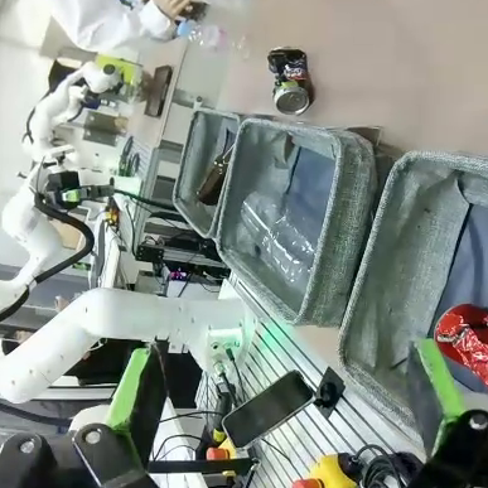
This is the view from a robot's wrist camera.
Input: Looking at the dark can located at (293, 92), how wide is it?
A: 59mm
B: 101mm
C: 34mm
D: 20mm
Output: A: 59mm
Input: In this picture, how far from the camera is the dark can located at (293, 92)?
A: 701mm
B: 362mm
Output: A: 701mm
